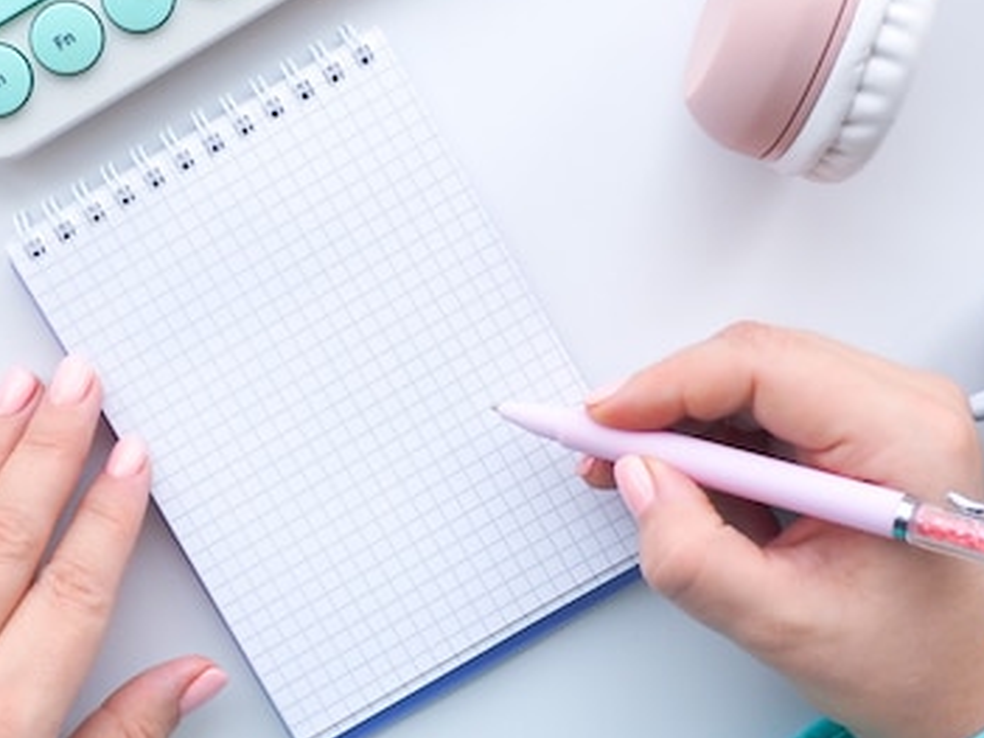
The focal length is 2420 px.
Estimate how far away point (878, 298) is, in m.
0.58
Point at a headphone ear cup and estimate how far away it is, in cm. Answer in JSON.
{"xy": [817, 21], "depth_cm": 51.8}
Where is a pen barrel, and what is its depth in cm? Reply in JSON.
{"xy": [727, 470], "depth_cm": 53.6}
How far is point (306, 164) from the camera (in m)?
0.57
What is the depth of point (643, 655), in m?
0.59
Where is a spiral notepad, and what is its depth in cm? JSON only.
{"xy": [329, 388], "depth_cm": 57.2}
